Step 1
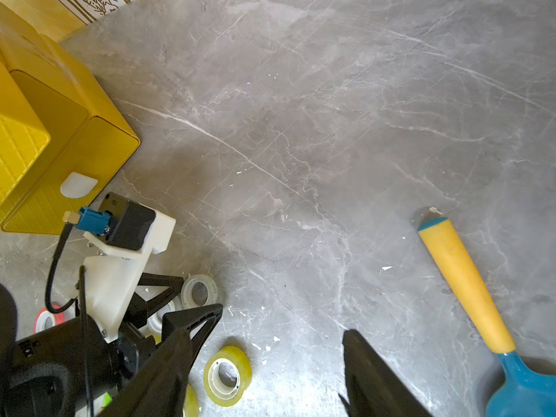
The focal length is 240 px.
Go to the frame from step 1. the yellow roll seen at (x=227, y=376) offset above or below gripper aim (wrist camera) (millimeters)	182 down
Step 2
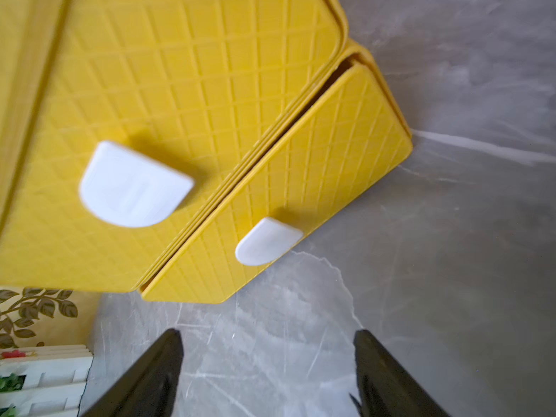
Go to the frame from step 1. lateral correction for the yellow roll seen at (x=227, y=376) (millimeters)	38 left
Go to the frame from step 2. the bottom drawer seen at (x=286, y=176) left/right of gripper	right
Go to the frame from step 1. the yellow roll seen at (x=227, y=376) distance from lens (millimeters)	258
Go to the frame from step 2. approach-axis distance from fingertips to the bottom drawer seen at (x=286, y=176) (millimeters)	46
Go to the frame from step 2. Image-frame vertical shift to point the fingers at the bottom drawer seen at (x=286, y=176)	up
